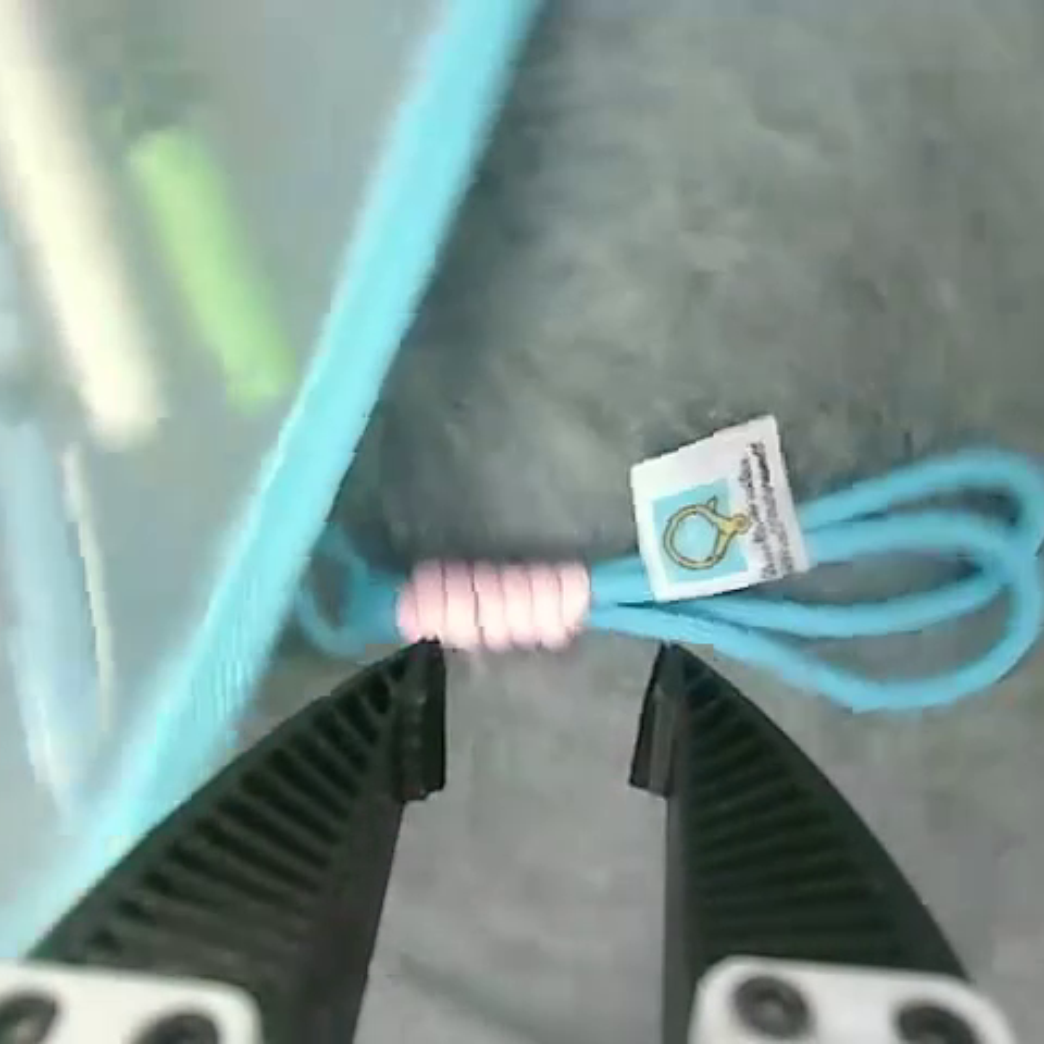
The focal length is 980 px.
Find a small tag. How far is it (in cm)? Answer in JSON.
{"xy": [714, 505], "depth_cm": 18.8}
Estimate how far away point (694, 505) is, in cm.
18.8
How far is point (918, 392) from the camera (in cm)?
18.4
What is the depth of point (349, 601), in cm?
19.3
